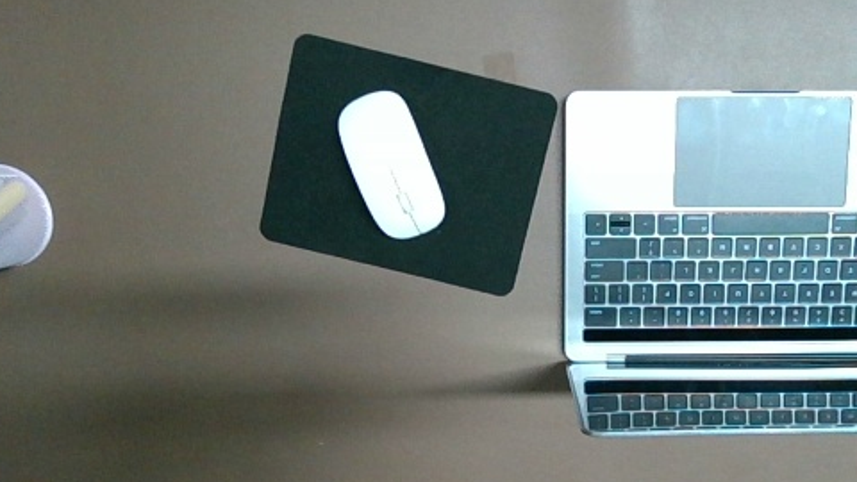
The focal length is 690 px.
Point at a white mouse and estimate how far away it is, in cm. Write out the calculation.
Pixel: (382, 145)
Edges: (362, 95), (418, 235)
Span in the image = √((418 − 362)² + (235 − 95)²) = 151 px
Real span ≈ 11.1 cm
Depth = focal length × real span ÷ span in the image = 690 × 11.1 ÷ 151 = 50.7 cm
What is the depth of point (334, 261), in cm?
54.9
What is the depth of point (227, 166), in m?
0.54
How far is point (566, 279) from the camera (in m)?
0.55
